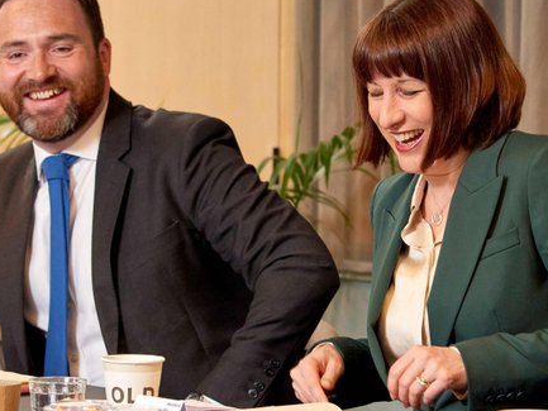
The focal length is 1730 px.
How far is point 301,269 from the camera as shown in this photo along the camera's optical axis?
12.1 feet

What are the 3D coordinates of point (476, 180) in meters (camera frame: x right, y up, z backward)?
(0.38, 0.05, -3.24)

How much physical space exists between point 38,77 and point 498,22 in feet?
5.34

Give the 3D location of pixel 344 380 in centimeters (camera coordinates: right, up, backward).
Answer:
(13, -32, -319)

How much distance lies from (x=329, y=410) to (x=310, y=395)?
27cm

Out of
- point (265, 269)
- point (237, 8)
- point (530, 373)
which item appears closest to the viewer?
point (530, 373)

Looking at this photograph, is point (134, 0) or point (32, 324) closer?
point (32, 324)

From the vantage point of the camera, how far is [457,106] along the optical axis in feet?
10.6

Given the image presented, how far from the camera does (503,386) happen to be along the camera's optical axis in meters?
2.93

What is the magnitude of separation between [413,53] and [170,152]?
2.82 ft

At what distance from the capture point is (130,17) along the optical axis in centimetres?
614

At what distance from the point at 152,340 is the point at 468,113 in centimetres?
98

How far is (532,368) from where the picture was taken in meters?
2.93

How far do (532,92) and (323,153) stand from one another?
2.32 feet

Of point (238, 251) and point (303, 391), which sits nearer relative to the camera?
point (303, 391)

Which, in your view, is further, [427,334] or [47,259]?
[47,259]

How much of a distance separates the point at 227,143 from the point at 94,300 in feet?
1.54

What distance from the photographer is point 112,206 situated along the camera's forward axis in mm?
3893

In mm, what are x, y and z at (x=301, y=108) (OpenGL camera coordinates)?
(89, 309, -5512)

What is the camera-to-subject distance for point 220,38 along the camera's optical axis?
5890 millimetres

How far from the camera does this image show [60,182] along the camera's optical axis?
12.9 ft

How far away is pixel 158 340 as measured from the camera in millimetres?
3830

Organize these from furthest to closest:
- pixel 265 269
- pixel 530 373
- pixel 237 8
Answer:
1. pixel 237 8
2. pixel 265 269
3. pixel 530 373
